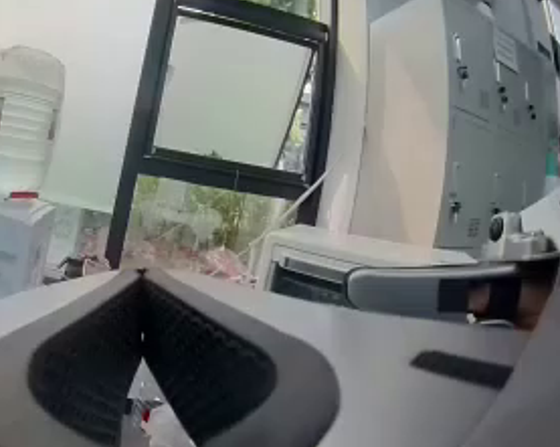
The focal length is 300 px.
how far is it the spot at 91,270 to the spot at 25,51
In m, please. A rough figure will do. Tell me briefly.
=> Around 0.8 metres, point to point.
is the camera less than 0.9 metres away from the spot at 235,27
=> No
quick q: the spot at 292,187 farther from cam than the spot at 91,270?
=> Yes
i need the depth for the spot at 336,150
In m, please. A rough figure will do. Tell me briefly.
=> 1.6 metres from the camera.
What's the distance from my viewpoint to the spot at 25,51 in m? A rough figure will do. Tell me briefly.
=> Maybe 0.5 metres.
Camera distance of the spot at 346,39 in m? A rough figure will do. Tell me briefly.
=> Maybe 1.5 metres.
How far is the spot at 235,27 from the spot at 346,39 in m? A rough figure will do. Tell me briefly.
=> Close to 0.6 metres.
